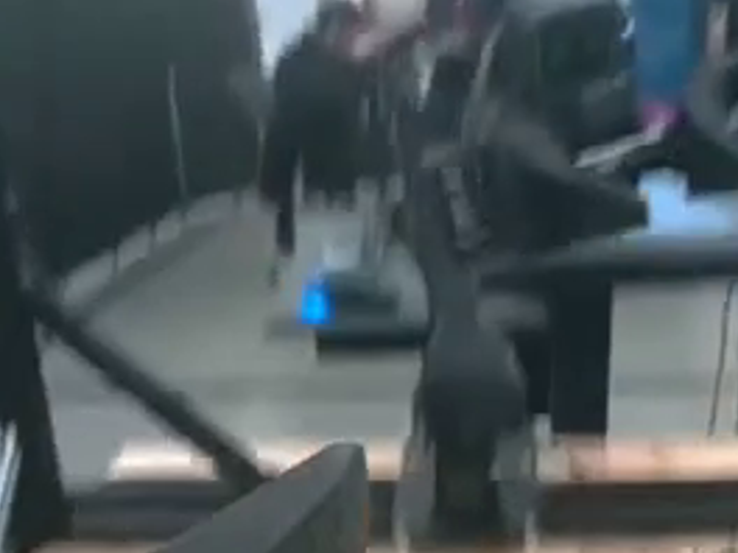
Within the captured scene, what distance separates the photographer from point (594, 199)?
0.400 metres

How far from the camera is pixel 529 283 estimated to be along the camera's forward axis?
1.074m

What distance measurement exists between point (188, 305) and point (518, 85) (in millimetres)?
3697

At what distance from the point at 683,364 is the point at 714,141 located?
2.770 metres

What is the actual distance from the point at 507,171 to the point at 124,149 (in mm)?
4169

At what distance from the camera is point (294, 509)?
86 mm

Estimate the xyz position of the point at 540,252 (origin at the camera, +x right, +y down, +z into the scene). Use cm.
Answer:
(8.3, -1.1, 43.0)

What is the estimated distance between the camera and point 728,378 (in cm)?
286.3

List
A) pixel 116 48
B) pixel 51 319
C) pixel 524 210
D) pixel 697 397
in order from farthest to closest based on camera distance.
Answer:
pixel 116 48 → pixel 697 397 → pixel 51 319 → pixel 524 210

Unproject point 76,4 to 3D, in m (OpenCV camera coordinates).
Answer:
(-1.209, -1.152, 4.169)

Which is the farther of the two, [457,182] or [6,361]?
[6,361]

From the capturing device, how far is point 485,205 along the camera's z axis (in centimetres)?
43.5

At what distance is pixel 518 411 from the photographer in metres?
0.758

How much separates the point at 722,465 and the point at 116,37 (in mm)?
3955

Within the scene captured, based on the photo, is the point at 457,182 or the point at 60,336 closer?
the point at 457,182

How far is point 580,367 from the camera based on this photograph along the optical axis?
1.113m

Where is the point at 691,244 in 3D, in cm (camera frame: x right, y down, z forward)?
(40.9, -4.2, 110.4)

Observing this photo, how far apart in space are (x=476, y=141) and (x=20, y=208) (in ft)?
1.487

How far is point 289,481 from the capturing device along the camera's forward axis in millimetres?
95

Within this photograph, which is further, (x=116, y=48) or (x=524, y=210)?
(x=116, y=48)

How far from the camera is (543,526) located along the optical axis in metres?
0.750

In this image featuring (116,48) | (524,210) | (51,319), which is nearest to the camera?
(524,210)

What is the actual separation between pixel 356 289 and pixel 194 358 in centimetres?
233.6
